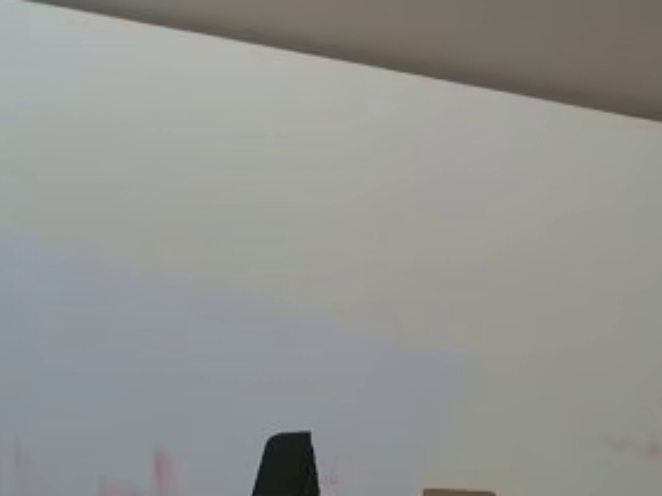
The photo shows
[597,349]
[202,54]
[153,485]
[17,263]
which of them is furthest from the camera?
[202,54]

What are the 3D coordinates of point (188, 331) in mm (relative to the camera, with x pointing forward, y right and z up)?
(336, -48, -29)

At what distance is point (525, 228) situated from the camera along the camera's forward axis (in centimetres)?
37.0

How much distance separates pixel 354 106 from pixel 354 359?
0.16 meters

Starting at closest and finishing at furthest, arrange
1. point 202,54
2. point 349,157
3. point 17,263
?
1. point 17,263
2. point 349,157
3. point 202,54

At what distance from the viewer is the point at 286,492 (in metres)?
0.16

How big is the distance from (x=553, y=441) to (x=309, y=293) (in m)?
0.11

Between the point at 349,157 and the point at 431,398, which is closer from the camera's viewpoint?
the point at 431,398

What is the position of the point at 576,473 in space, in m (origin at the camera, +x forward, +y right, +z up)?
(0.283, 0.077, -0.071)

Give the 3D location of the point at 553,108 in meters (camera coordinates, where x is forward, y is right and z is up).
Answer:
(0.437, 0.108, 0.068)

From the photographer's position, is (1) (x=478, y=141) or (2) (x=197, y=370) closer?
(2) (x=197, y=370)

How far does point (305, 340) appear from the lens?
0.33 meters

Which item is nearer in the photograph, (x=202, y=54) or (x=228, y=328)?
(x=228, y=328)

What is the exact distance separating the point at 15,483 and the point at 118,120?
19.0 centimetres

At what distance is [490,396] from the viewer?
308 mm

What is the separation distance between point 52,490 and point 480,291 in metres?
0.16

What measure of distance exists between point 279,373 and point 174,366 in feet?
0.12

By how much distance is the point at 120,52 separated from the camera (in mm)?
482

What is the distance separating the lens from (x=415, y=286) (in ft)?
1.14

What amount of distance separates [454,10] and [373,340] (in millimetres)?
197

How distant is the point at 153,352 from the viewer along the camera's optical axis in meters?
0.33

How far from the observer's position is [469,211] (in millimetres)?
379

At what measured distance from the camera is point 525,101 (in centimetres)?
44.0
